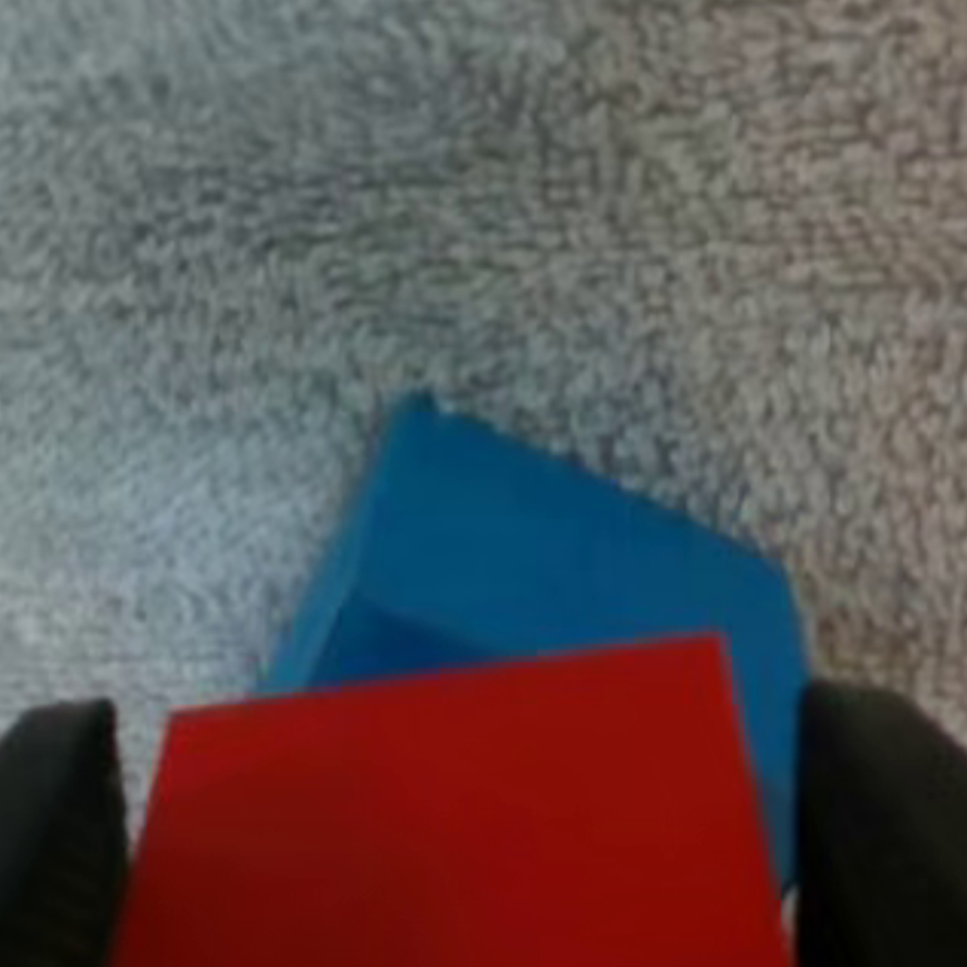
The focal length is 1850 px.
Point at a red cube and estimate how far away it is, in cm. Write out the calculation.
Location: (474, 880)
Opposite edges: (138, 866), (767, 866)
Span in pixels = 767 - 138 = 629 px
Real span ~ 3.9 cm
Distance = focal length * real span / span in pixels = 1850 * 3.9 / 629 = 11.5 cm
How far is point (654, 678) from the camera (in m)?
0.118
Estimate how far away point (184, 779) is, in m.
0.122
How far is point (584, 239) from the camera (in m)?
0.163
